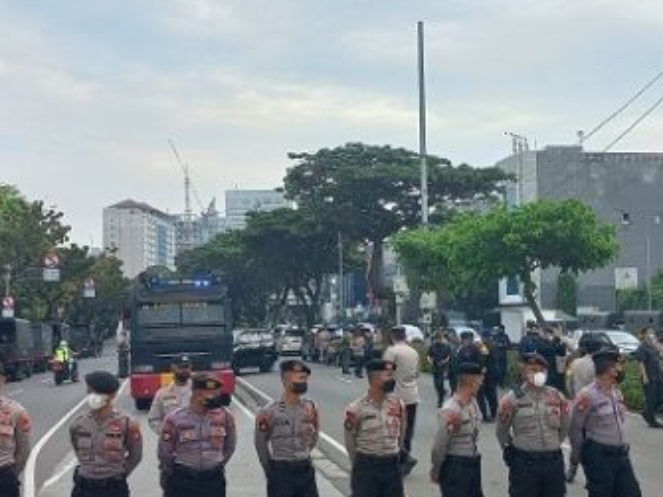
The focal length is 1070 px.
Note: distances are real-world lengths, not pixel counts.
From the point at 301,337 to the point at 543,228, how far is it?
1973 cm

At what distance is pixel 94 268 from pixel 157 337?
173ft

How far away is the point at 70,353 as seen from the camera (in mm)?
36709

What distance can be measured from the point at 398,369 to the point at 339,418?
6.92m

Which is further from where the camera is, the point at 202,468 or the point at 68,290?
the point at 68,290

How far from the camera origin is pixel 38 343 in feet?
154

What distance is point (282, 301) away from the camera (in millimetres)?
75287

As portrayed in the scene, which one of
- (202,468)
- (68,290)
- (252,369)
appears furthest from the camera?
(68,290)

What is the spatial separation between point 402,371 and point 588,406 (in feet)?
16.2

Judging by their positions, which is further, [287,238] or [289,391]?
[287,238]

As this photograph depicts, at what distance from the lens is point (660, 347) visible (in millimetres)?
20237

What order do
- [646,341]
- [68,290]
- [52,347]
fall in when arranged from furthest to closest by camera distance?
[68,290] → [52,347] → [646,341]

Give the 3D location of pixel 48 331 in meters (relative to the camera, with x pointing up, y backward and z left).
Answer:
(-3.98, -51.19, 13.52)

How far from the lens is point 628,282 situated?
52256 millimetres

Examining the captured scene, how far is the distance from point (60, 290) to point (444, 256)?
39.6 m

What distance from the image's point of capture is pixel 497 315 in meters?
52.4

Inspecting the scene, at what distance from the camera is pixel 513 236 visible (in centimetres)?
2833

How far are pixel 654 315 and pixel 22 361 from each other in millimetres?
29019

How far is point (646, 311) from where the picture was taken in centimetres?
5373

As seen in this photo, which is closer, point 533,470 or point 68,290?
point 533,470

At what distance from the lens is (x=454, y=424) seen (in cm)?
794

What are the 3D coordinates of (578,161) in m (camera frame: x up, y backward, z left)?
(5.11, -62.36, -14.53)

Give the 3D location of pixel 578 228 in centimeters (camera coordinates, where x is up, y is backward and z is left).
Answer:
(53, -2828, -660)
